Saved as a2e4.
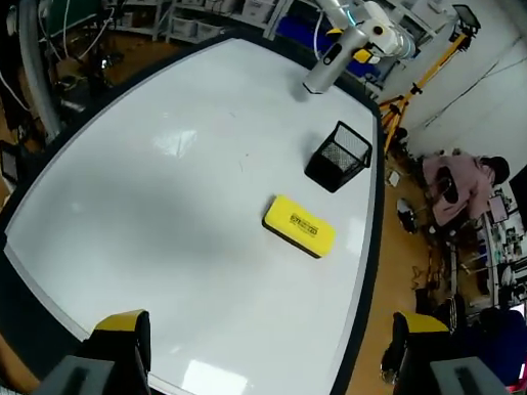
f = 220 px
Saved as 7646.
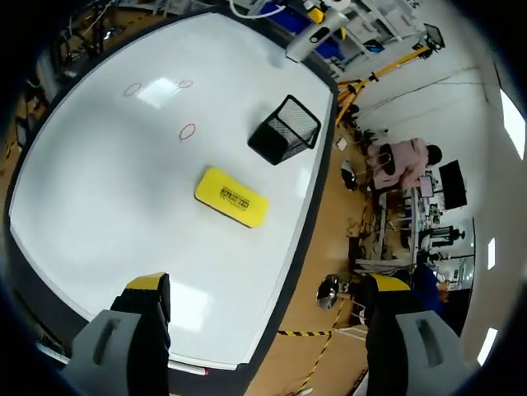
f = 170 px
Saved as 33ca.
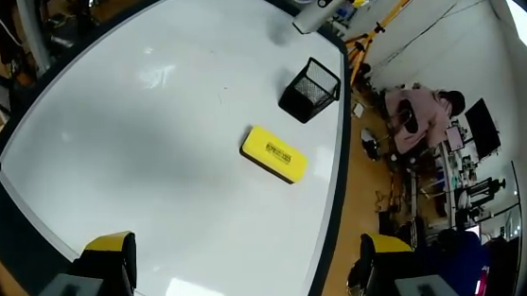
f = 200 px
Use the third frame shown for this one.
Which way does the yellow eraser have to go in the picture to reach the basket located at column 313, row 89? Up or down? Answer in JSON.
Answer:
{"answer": "up"}
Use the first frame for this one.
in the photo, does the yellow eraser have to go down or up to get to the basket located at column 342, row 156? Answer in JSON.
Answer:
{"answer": "up"}
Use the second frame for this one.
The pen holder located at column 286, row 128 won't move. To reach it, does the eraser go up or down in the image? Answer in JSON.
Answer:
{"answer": "up"}
